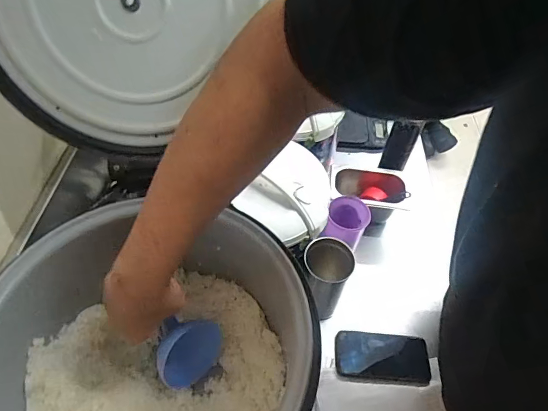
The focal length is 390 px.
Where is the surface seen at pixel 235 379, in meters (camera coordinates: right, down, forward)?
(-0.056, 0.250, 0.555)

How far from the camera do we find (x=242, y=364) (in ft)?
1.845

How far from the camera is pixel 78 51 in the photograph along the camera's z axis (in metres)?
0.461

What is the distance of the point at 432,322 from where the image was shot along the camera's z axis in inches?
29.52

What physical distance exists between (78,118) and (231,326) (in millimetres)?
362

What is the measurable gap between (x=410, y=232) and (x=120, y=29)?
648mm

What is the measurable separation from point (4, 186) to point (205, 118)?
0.440 metres

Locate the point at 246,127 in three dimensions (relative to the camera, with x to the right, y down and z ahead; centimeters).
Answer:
(-2.5, -6.9, 34.2)

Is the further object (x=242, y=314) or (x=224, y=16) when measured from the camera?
(x=242, y=314)

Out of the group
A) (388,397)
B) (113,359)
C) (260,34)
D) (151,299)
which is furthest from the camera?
(388,397)

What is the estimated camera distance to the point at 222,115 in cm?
33.2

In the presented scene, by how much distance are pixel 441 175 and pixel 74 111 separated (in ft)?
2.114

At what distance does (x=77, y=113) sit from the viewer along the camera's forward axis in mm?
485

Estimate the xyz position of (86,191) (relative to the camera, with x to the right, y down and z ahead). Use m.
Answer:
(-0.431, -0.033, 0.884)

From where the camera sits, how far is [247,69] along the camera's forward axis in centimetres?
31.7

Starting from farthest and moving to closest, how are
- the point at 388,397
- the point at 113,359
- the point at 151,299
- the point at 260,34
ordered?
the point at 388,397 > the point at 113,359 > the point at 151,299 > the point at 260,34

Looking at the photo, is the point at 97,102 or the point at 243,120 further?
the point at 97,102

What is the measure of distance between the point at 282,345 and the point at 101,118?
15.49 inches

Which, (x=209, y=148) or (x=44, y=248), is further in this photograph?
(x=44, y=248)

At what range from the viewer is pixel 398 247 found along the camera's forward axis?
839 millimetres

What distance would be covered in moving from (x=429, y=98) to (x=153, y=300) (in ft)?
1.108

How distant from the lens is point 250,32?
32.8 centimetres

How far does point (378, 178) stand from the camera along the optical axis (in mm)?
868
